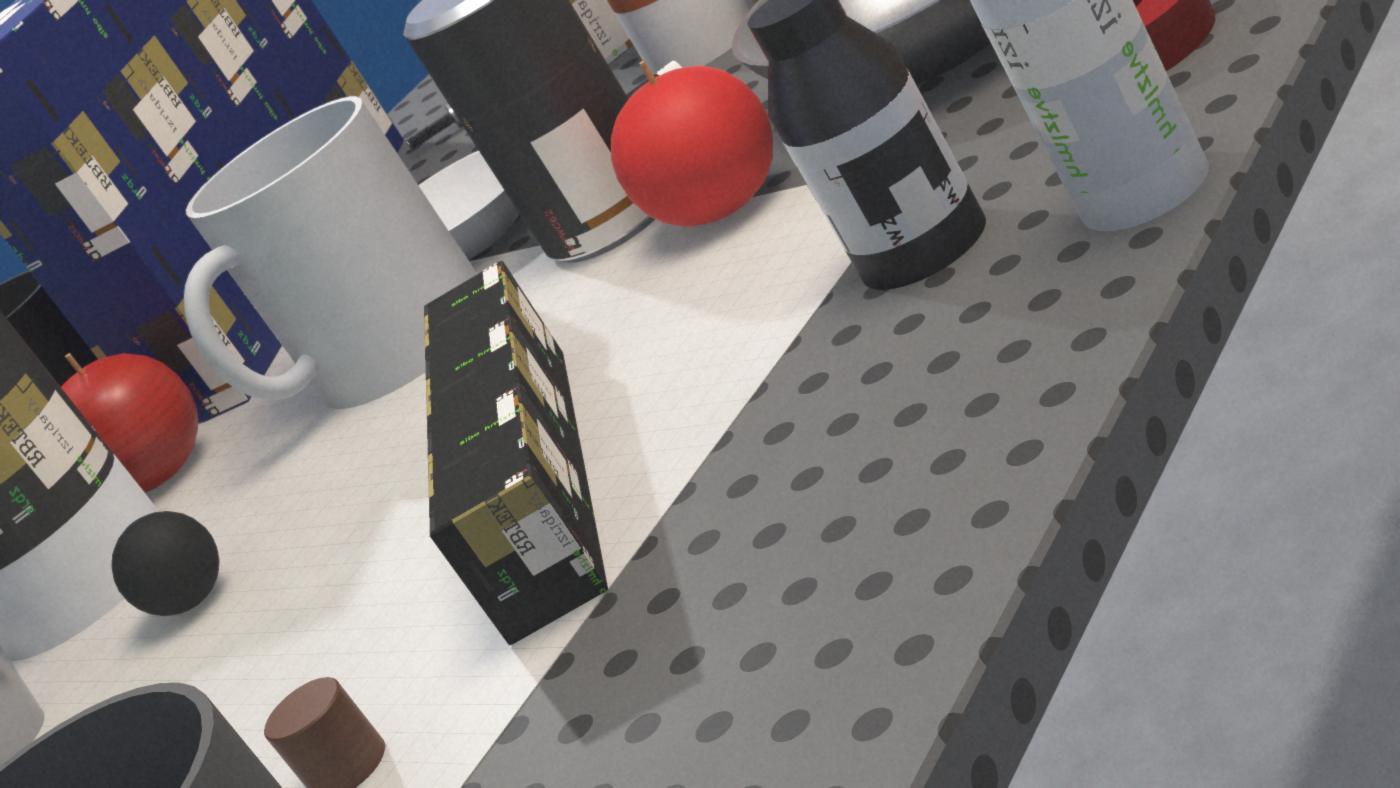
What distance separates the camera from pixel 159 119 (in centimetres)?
96.5

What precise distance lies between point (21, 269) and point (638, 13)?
106.57 inches

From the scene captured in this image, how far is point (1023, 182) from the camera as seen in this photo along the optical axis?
705 millimetres

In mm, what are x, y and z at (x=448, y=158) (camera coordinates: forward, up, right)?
(1112, 129, -138)

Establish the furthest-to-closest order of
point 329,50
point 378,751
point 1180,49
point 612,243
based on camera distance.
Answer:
point 329,50
point 612,243
point 1180,49
point 378,751

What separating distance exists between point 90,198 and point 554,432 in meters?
0.327

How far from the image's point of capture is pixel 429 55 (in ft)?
2.711

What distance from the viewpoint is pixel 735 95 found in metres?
0.796

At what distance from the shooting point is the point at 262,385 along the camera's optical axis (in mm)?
840

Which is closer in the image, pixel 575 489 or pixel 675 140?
pixel 575 489

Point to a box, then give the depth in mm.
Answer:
(506, 458), 618 mm

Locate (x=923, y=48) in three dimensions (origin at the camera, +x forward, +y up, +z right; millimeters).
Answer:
(790, 135, 87)

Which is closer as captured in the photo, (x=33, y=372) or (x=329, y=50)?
(x=33, y=372)

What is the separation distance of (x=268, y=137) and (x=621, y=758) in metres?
0.443

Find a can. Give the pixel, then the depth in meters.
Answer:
(534, 114), 0.828 meters

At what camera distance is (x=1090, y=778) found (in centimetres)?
141.9

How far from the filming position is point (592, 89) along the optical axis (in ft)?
2.748

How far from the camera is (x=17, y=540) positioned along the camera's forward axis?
0.797 metres

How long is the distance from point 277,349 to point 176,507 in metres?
0.128
